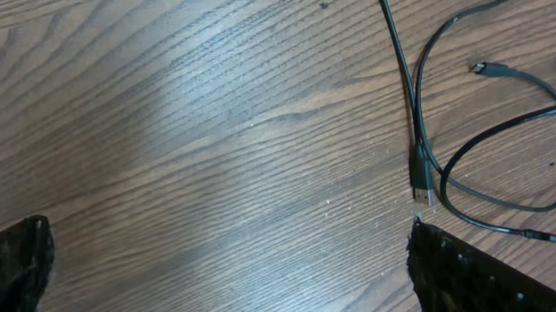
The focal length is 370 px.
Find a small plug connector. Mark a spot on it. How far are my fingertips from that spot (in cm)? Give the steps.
Where the fingertips would meet: at (233, 239), depth ≈ 9.5 cm
Small plug connector: at (420, 168), depth ≈ 30.0 cm
Forward = object depth - fingertip depth = 30.0 - 9.5 = 20.5 cm
Right of the fingertips ≈ 15.1 cm
Down from the fingertips ≈ 1.5 cm
Straight-line distance = √(forward² + right² + down²) = √(20.5² + 15.1² + 1.5²) = 25.5 cm
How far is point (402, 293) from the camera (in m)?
0.31
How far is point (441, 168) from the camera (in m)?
0.31
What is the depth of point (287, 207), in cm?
28.7
